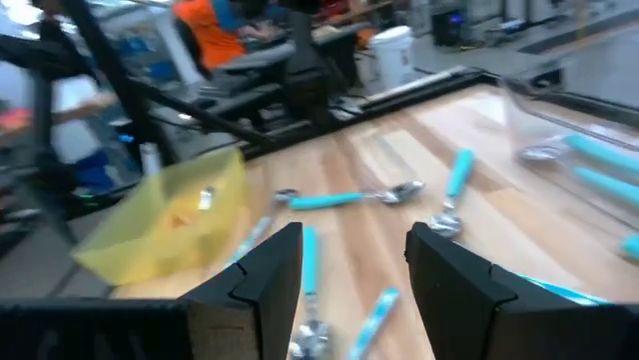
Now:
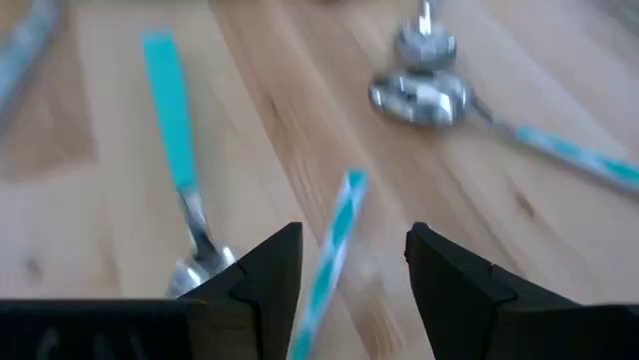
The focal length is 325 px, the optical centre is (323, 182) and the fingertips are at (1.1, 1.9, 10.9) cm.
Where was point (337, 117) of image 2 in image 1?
[388, 262]
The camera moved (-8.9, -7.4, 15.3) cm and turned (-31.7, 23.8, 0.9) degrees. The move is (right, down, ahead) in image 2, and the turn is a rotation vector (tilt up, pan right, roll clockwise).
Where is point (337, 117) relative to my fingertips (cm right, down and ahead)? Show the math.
Match in image 1: (388, 262)
Lens distortion: small
Corrected for the turn = (388, 262) rotated by (31.7, -23.8, -0.9) degrees = (247, 74)
Disparity in x = 247 - 337 = -90 px
Pixels from centre = 247 - 323 = -76 px
Depth = (focal length × move right - pixels from centre × move ahead) / disparity = (325 × (-8.9) - (-76) × 15.3) / (-90) = (-2892.5 - (-1162.8)) / (-90) = -1729.7 / (-90) = 19.2 cm
Right of the camera = (x - centre x) × depth / focal length = (337 - 323) × 19.2 / 325 = 0.8 cm
Down from the camera = (y - centre y) × depth / focal length = (117 - 182) × 19.2 / 325 = -3.8 cm
Offset = (right, down, depth) - fingertips = (0.8, -3.8, 19.2) - (1.1, 1.9, 10.9) = (-0.3, -5.7, 8.3) cm
Would closing now pinch that exact spot? no
